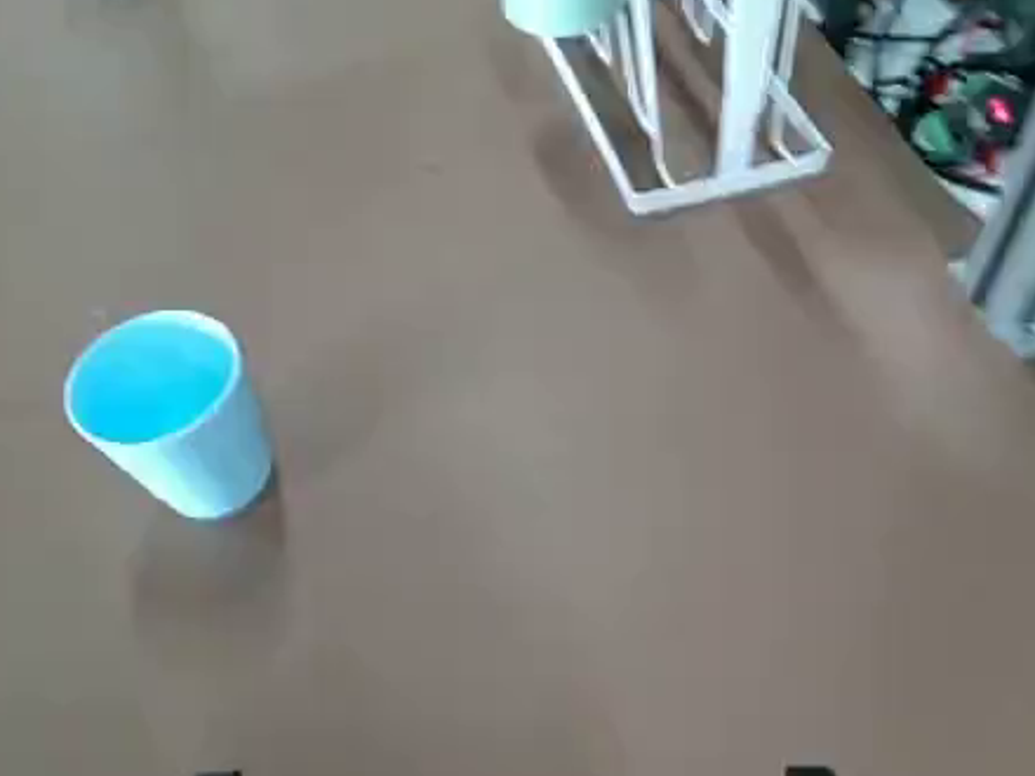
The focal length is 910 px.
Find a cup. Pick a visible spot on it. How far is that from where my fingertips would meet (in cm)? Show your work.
Where the fingertips would meet: pixel (524, 774), depth ~ 15.6 cm
Cup: pixel (161, 398), depth ~ 44.7 cm
Forward = object depth - fingertip depth = 44.7 - 15.6 = 29.1 cm
Right of the fingertips ~ -19.5 cm
Down from the fingertips ~ -8.3 cm
Distance = sqrt(forward**2 + right**2 + down**2) = sqrt(29.1**2 + (-19.5)**2 + (-8.3)**2) = 36.0 cm
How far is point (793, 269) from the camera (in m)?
0.536
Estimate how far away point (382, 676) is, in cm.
41.2
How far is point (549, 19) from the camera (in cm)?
53.9
